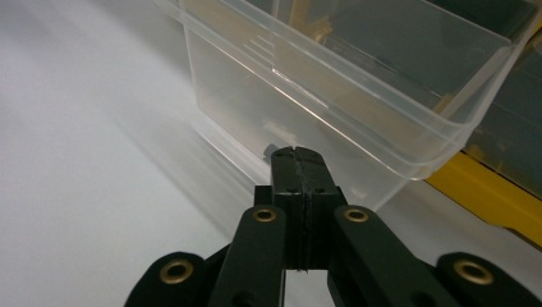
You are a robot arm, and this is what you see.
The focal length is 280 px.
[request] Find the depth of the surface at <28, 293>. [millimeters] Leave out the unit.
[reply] 121
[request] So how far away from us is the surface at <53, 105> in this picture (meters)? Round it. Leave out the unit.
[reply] 0.18
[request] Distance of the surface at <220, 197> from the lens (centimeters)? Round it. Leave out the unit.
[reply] 16
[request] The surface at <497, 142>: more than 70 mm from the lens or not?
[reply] yes
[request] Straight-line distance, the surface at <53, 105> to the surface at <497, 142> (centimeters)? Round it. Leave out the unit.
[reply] 27
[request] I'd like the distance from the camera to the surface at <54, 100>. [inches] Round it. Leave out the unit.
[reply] 7
